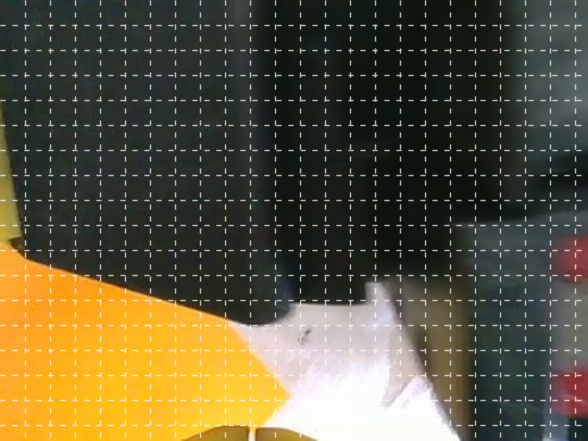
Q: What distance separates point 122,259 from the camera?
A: 85 mm
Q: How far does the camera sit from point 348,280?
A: 91 mm
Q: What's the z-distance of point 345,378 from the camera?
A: 203 mm
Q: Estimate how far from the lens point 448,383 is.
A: 72 mm
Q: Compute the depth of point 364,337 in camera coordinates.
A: 208 mm
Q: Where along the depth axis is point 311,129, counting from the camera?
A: 86 mm
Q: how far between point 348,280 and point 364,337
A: 120 mm
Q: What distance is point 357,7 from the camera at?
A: 84 mm
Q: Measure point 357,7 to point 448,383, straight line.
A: 46 mm
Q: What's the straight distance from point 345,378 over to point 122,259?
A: 130 mm
